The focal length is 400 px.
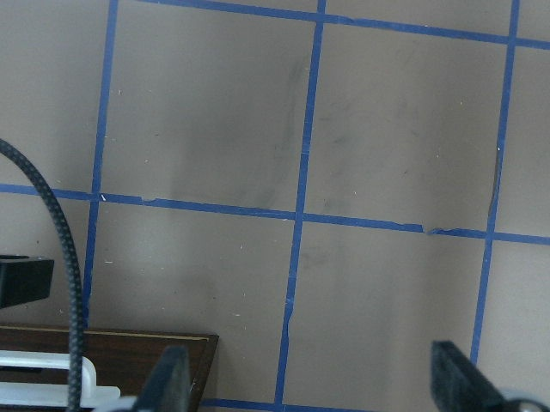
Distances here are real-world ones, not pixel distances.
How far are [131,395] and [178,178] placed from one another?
239mm

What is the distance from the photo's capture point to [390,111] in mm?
488

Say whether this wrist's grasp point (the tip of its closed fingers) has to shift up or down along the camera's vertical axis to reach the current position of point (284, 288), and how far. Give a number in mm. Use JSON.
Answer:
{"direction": "down", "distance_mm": 44}

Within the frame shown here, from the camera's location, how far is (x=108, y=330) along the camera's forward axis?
48.4 centimetres

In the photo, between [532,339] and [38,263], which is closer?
[38,263]

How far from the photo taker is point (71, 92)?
1.549 feet

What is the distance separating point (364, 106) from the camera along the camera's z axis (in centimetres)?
48.6

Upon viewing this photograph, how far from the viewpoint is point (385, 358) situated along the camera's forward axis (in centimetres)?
49.9

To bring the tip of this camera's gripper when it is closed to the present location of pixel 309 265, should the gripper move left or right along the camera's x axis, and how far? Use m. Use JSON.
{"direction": "right", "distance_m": 0.029}

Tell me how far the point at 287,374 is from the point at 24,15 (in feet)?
1.75

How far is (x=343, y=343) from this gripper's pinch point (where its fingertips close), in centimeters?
36.2

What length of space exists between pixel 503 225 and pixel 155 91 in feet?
1.50

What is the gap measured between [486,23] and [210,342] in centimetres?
51.2

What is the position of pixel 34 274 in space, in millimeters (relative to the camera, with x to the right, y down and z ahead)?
(-181, 51, 298)

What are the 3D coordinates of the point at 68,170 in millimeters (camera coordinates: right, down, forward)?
(-249, -43, 477)

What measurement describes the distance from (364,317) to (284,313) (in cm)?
9.9

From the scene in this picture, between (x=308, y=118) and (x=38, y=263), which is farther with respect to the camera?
(x=308, y=118)

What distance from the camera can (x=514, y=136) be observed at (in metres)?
0.49

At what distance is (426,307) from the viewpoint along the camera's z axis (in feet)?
1.64

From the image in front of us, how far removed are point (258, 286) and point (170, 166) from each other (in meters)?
0.18

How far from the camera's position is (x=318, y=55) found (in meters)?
0.48

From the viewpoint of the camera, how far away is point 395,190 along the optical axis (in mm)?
492

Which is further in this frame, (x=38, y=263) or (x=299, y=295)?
(x=299, y=295)

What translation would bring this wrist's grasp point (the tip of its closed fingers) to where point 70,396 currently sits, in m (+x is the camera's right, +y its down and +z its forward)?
(-0.176, 0.095, 0.158)

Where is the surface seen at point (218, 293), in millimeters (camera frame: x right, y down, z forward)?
(-71, 107, 489)
